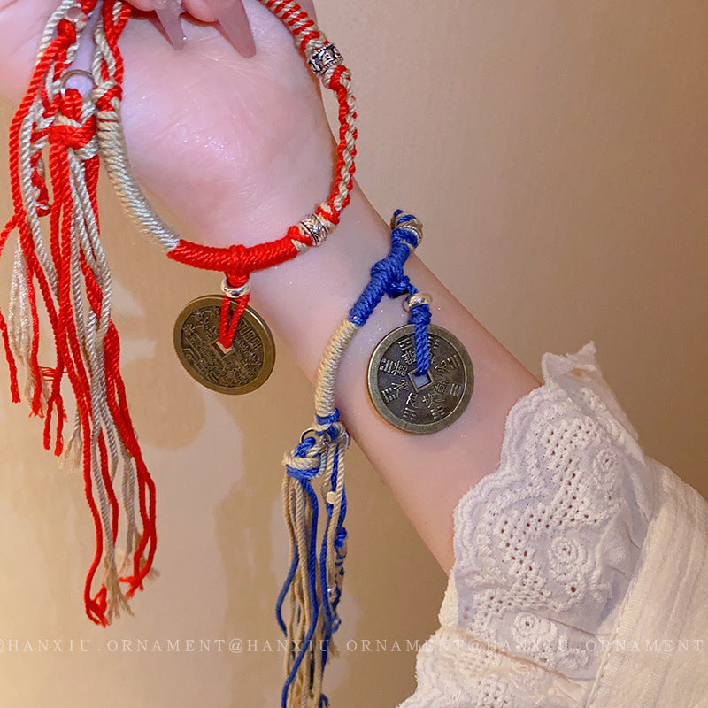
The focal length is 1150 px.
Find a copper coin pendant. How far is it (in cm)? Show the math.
Location: (424, 389)
Opposite edges: (369, 365), (471, 396)
Apparent span = sqrt((471 - 369)**2 + (396 - 365)**2) = 107 px
Physical span ~ 2.5 cm
Depth = focal length * physical span / apparent span = 1150 * 2.5 / 107 = 26.9 cm
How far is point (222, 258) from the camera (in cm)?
25.9
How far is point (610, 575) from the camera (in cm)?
26.4
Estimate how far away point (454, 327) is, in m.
0.277
